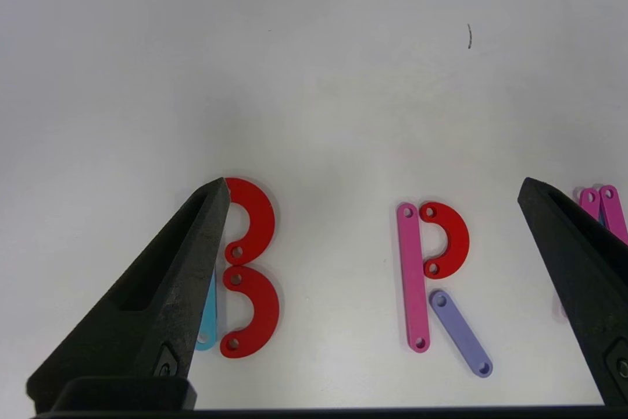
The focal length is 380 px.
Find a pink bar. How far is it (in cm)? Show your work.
Position in the image: (407, 214)
Edge pixels: (406, 202), (419, 352)
Span in pixels = √((419 - 406)² + (352 - 202)²) = 151 px
Physical span ≈ 13.2 cm
Depth = focal length × physical span / span in pixels = 380 × 13.2 / 151 = 33.2 cm
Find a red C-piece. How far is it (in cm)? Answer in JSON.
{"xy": [435, 213], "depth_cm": 34.5}
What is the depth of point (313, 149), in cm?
33.5
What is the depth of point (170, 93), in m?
0.320
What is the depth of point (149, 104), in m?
0.316
